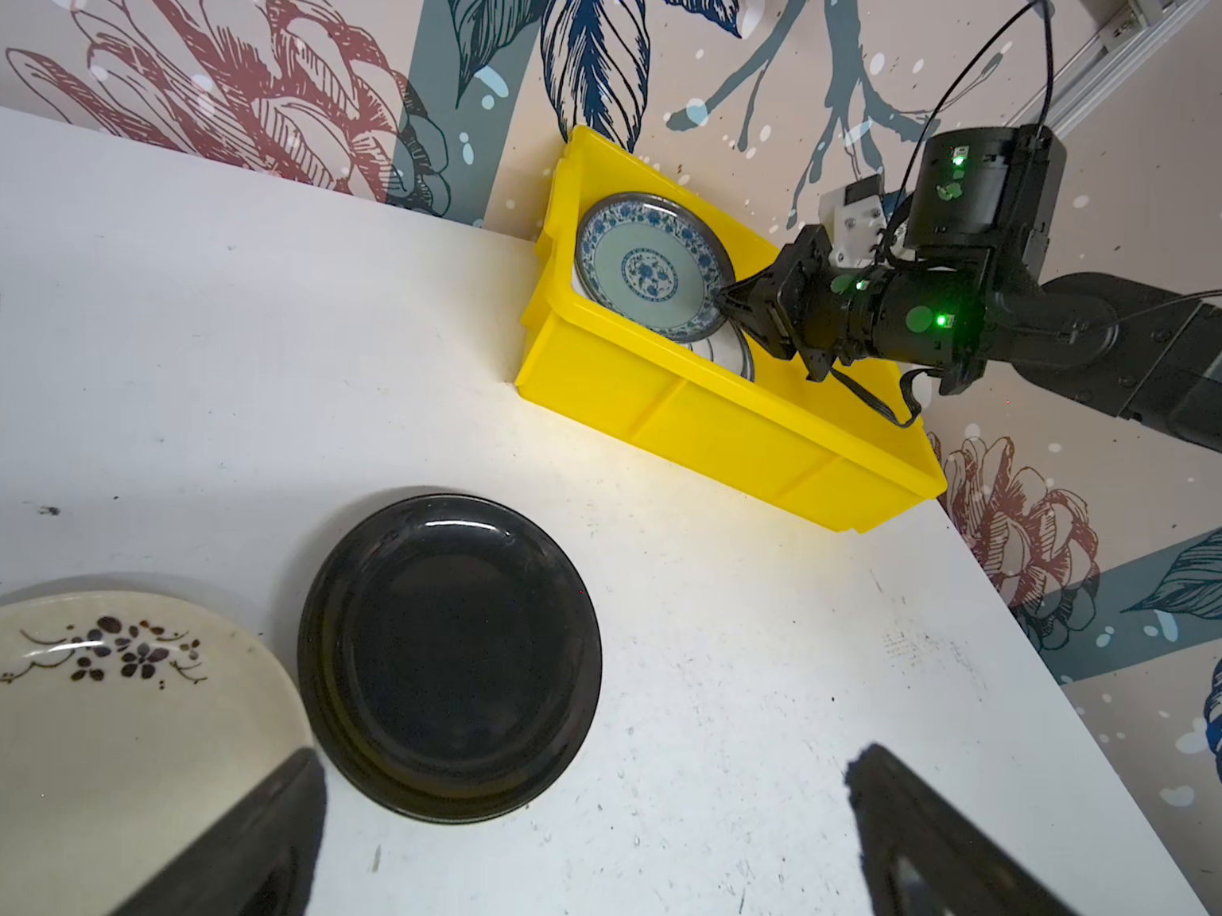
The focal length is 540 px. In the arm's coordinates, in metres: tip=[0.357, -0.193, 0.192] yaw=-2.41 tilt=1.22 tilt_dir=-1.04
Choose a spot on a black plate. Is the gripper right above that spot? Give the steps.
Black plate: pixel (449, 657)
Where the gripper would land: (367, 879)
Offset right in the image ≈ 0.017 m
Offset up in the image ≈ 0.085 m
Image right, in the arm's axes = (cos(yaw), sin(yaw)) = (cos(-2.41), sin(-2.41)) = (-0.744, -0.668)
Image up, in the arm's axes = (-sin(yaw), cos(yaw)) = (0.668, -0.744)
Move = offset right × image right + offset up × image up = 0.017 × (-0.744, -0.668) + 0.085 × (0.668, -0.744) = (0.044, -0.075) m
New position = tip + move = (0.357, -0.193) + (0.044, -0.075) = (0.401, -0.268) m
Length of the move = √(0.044² + (-0.075)²) = 0.087 m
Lined up (within 0.02 m)? 0.087 ≥ 0.02, so no
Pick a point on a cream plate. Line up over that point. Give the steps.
Cream plate: pixel (34, 744)
Where the gripper would land: (367, 879)
Offset right in the image ≈ -0.122 m
Offset up in the image ≈ 0.032 m
Image right, in the arm's axes = (cos(yaw), sin(yaw)) = (cos(-2.41), sin(-2.41)) = (-0.744, -0.668)
Image up, in the arm's axes = (-sin(yaw), cos(yaw)) = (0.668, -0.744)
Move = offset right × image right + offset up × image up = -0.122 × (-0.744, -0.668) + 0.032 × (0.668, -0.744) = (0.112, 0.058) m
New position = tip + move = (0.357, -0.193) + (0.112, 0.058) = (0.469, -0.135) m
Length of the move = √(0.112² + 0.058²) = 0.126 m
Lined up before the move (within 0.02 m)? 0.126 ≥ 0.02, so no
